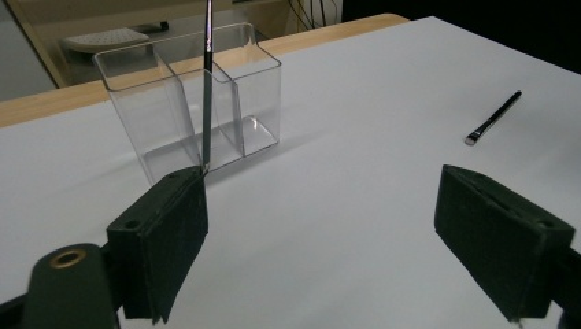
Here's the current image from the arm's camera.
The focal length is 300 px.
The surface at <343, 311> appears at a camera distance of 0.19 meters.
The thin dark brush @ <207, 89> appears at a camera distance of 0.22 meters.
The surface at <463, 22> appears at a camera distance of 1.20 meters.
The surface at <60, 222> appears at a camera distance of 0.23 meters.
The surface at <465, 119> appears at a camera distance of 0.35 meters.
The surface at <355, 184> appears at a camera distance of 0.27 meters.
